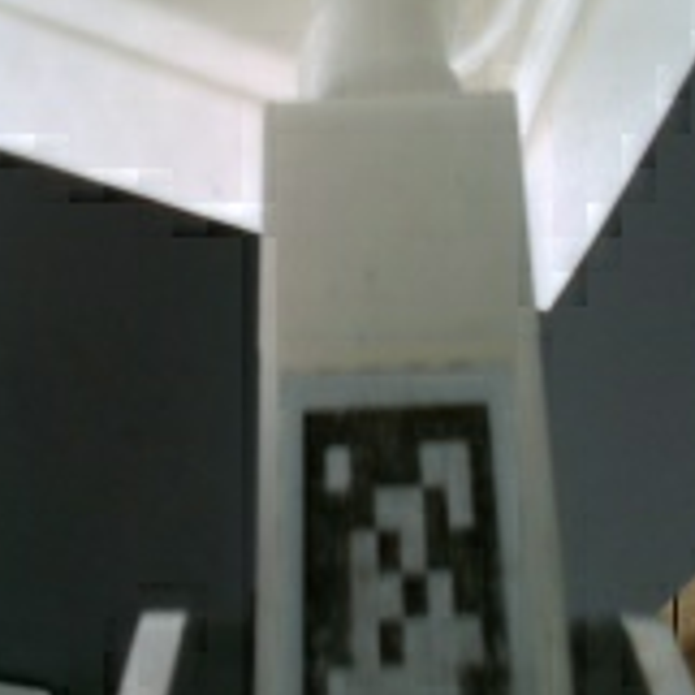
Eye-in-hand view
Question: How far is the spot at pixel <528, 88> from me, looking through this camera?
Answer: Roughly 124 mm.

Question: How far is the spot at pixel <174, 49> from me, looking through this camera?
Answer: Roughly 122 mm.

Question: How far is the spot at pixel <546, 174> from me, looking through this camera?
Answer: Roughly 132 mm.

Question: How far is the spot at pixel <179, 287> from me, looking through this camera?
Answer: Roughly 196 mm.

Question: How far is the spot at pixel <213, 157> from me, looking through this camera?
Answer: Roughly 129 mm.

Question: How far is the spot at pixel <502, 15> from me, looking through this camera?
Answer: Roughly 124 mm.

